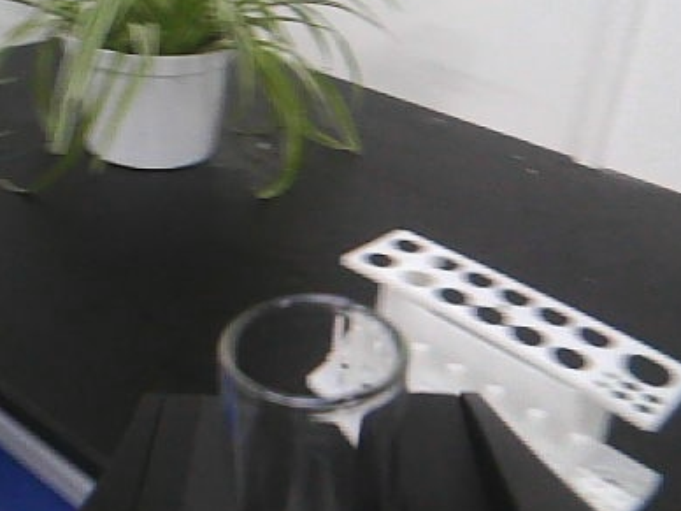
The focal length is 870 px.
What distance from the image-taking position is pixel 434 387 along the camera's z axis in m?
0.592

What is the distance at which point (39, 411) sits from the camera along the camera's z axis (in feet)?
1.872

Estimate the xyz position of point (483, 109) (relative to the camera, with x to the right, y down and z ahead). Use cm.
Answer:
(18.9, -19.3, 114.9)

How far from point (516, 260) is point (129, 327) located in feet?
1.246

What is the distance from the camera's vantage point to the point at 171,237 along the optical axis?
0.796m

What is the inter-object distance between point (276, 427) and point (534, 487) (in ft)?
0.092

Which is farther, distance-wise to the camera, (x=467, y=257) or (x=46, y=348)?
(x=467, y=257)

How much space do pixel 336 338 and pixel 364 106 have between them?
108.8cm

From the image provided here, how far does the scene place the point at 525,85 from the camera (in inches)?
43.35

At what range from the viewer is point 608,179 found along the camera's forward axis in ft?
3.434

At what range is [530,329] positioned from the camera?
564 millimetres

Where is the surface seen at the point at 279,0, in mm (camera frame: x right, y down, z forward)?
(-63, -267, 898)

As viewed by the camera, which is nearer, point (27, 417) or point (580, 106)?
point (27, 417)

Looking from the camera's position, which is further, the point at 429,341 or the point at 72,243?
the point at 72,243

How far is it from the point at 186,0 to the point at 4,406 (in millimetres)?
443

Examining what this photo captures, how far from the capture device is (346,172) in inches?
38.27

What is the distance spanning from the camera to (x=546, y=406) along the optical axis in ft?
1.797

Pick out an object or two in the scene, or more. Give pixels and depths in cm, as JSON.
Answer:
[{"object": "rack", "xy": [518, 357], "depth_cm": 54.4}]
